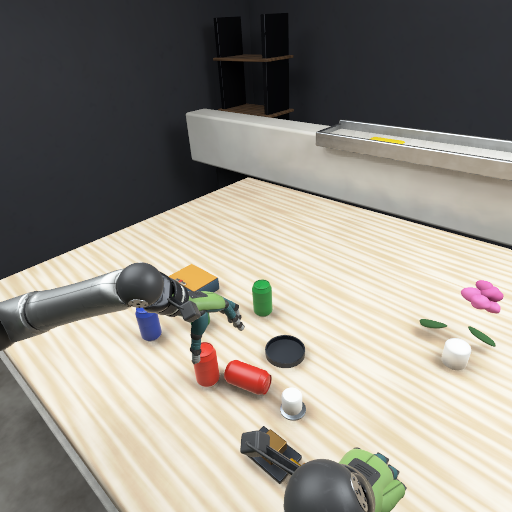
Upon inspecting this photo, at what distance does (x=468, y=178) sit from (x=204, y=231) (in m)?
1.24

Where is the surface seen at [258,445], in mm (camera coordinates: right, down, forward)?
(3, 204, 419)

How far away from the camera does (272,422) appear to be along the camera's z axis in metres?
0.98

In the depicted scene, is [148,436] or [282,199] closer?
[148,436]

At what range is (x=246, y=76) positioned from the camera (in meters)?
3.79

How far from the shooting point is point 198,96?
3456 mm

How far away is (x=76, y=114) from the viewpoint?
2.76m

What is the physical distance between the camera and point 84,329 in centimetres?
132.1

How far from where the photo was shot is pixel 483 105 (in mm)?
2609

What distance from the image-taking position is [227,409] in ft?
3.34

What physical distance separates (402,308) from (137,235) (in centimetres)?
125.0

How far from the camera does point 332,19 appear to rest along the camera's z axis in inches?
120.75

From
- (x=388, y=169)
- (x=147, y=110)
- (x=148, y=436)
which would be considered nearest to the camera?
(x=148, y=436)

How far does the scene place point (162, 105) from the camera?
322.6 cm

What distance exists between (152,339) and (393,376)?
0.73 metres

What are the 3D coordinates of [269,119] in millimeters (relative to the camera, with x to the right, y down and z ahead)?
(89, -902, 2574)

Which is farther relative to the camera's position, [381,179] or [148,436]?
[381,179]

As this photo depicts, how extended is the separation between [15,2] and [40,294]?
248.5 centimetres

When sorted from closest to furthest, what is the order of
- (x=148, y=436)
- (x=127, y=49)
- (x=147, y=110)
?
(x=148, y=436)
(x=127, y=49)
(x=147, y=110)

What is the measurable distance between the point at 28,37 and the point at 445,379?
2891mm

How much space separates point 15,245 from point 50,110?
964 mm

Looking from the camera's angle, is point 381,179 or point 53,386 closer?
point 53,386

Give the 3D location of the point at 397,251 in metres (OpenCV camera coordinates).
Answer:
(0.596, -0.019, 1.641)
